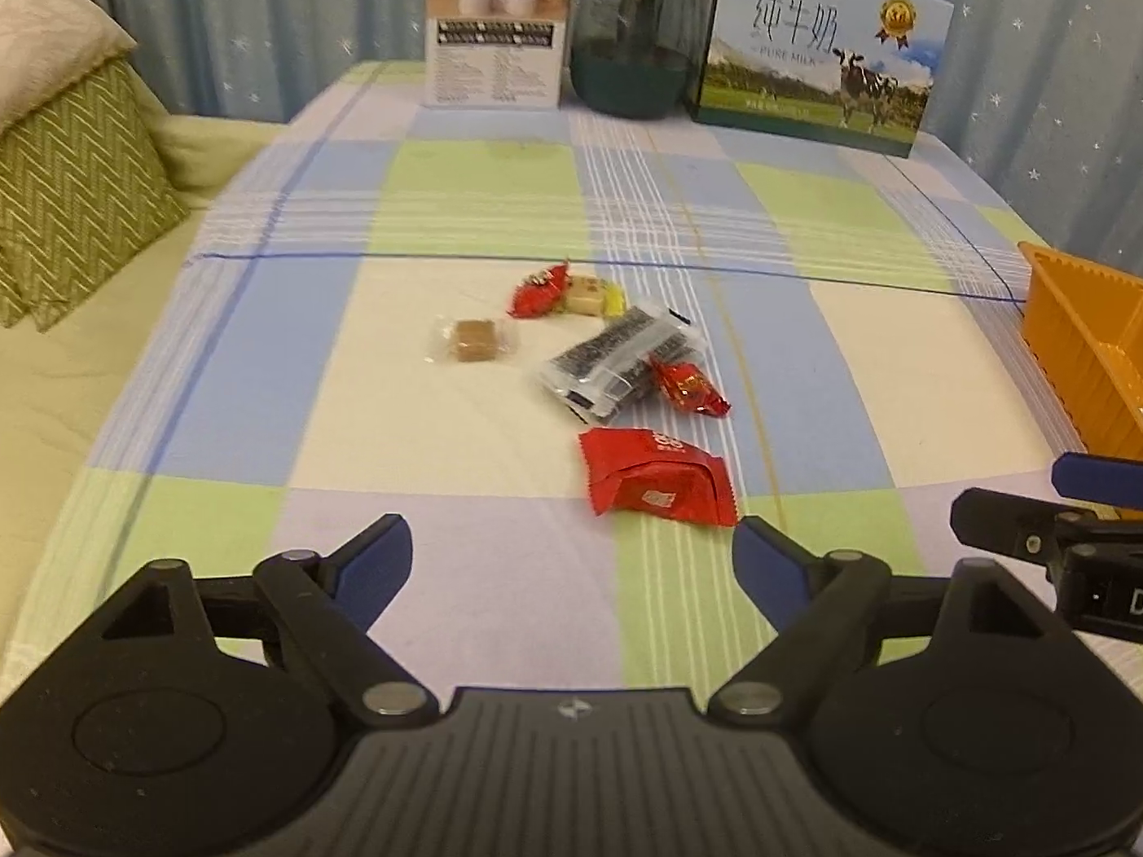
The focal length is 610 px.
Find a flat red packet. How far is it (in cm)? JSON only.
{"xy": [653, 480], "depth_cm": 24.4}
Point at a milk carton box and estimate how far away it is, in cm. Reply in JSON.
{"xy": [821, 41], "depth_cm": 51.7}
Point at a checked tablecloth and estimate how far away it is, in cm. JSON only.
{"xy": [441, 204], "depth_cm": 41.8}
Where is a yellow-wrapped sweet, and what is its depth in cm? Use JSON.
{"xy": [589, 292], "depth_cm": 34.5}
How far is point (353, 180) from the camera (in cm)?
43.2
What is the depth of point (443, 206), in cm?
41.4
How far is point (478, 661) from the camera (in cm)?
20.5
